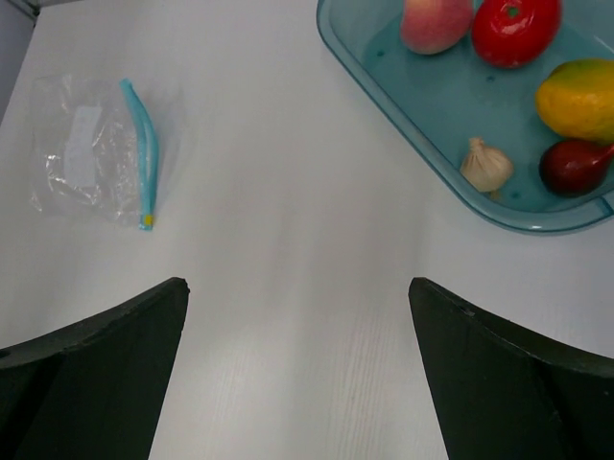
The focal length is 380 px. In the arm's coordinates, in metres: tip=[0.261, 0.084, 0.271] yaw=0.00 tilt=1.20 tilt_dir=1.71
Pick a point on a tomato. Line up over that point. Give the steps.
Tomato: pixel (512, 31)
Going straight down, the gripper lands at: (384, 324)
Error right in the image ≈ 0.144 m
Error up in the image ≈ 0.259 m
Image right, in the arm's axes = (cos(yaw), sin(yaw)) = (cos(0.00), sin(0.00)) = (1.000, 0.000)
Image up, in the arm's axes = (-sin(yaw), cos(yaw)) = (0.000, 1.000)
Move = error right * image right + error up * image up = 0.144 * (1.000, 0.000) + 0.259 * (0.000, 1.000) = (0.144, 0.259) m
Target = tip + move = (0.261, 0.084) + (0.144, 0.259) = (0.405, 0.343) m
Distance to move = sqrt(0.144^2 + 0.259^2) = 0.296 m
Already lined up (within 0.02 m)? 0.296 >= 0.02, so no
